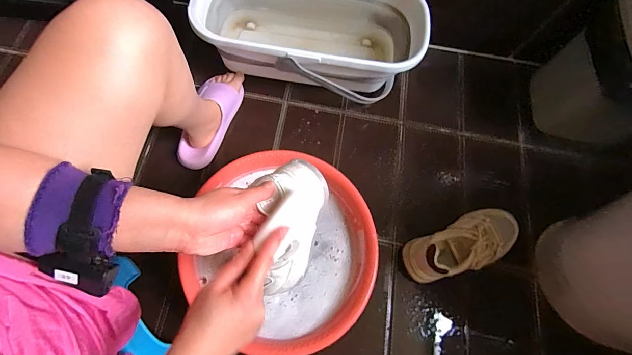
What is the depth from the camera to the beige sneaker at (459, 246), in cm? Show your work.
Opposite edges: (407, 274), (516, 221)
Real size parallel to the image plane ~ 25.1 cm
Size in pixels = sqrt((516 - 407)**2 + (274 - 221)**2) = 121 px
Focal length ~ 330 px
Depth = focal length * real size / size in pixels = 330 * 25.1 / 121 = 68.5 cm
